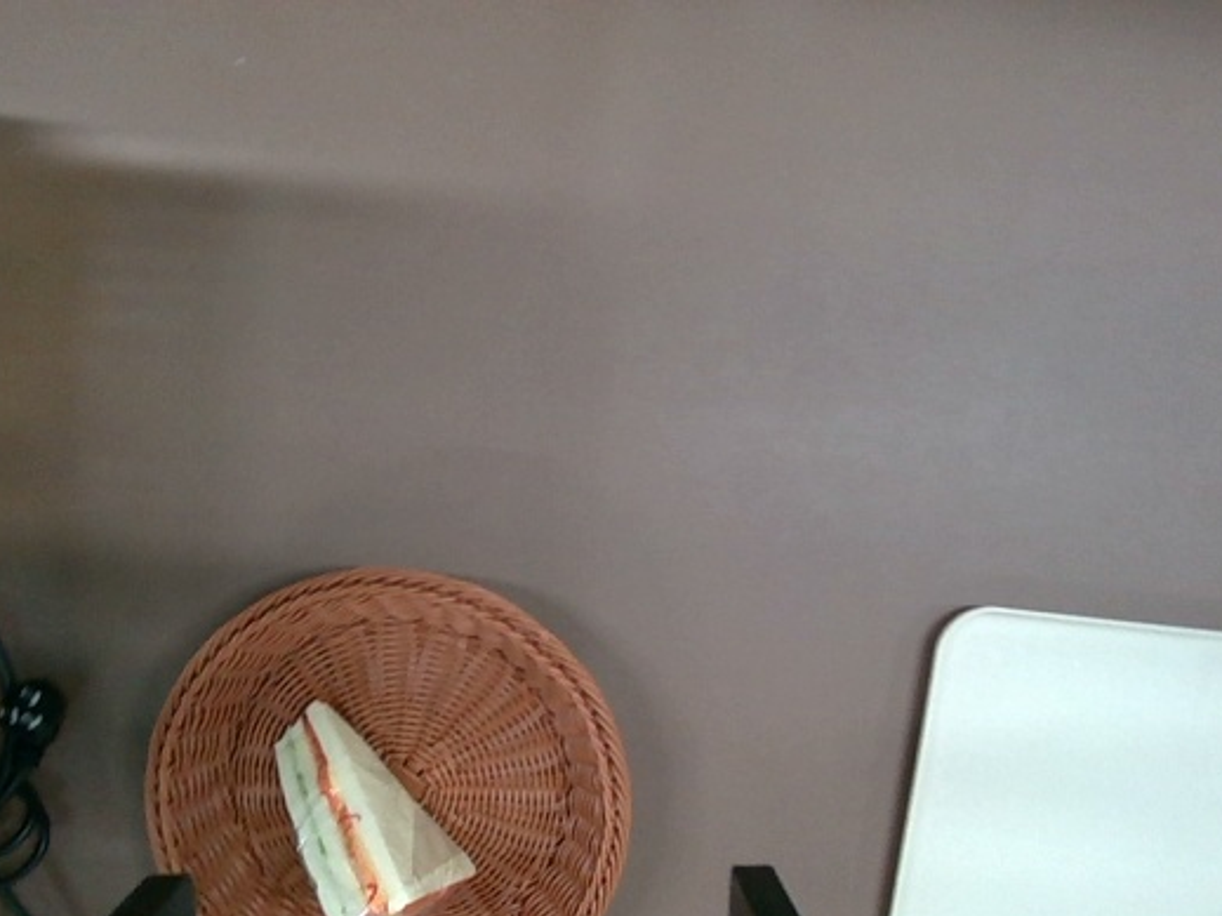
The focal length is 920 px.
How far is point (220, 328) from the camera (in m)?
0.57
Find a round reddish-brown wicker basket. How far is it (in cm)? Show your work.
Pixel: (486, 717)
Opposite edges: (147, 800), (629, 800)
Size in the image = 629 − 147 = 482 px
True size ≈ 29.2 cm
Distance from the camera = focal length × true size / size in the image = 920 × 29.2 / 482 = 55.7 cm
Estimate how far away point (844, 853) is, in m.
0.61
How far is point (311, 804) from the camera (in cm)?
53.4
